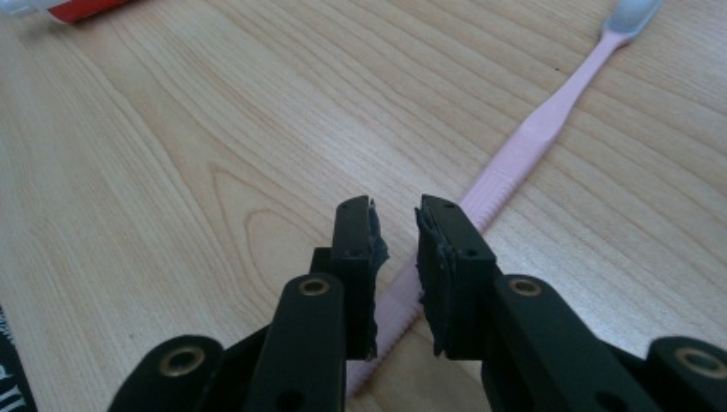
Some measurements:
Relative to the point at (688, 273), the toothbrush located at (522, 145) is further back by 2.5 centimetres.
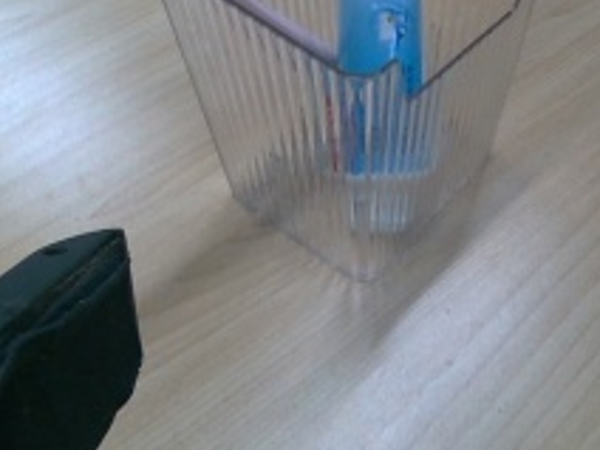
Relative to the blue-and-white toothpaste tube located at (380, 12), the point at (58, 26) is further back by 16.6 centimetres.
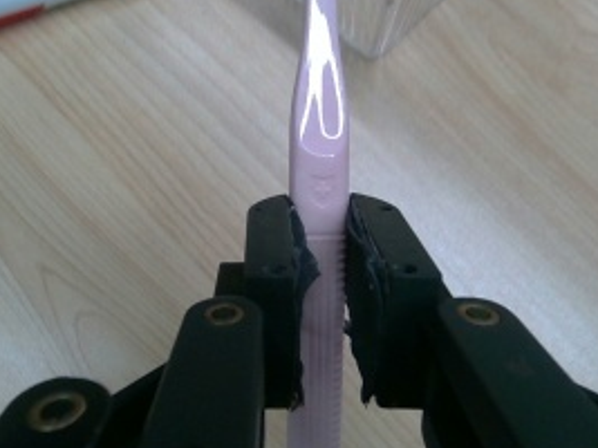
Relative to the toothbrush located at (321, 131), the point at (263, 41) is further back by 15.0 centimetres.
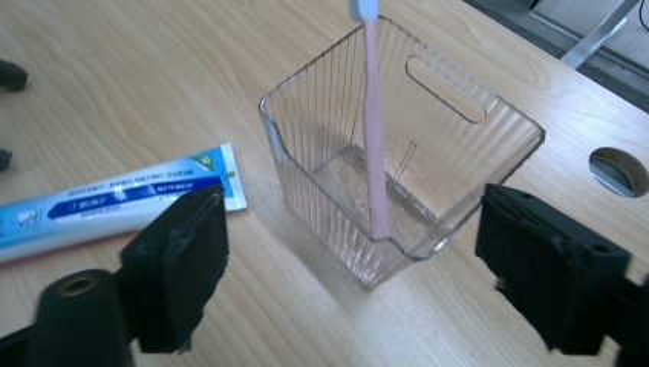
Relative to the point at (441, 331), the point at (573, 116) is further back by 9.1 centimetres.
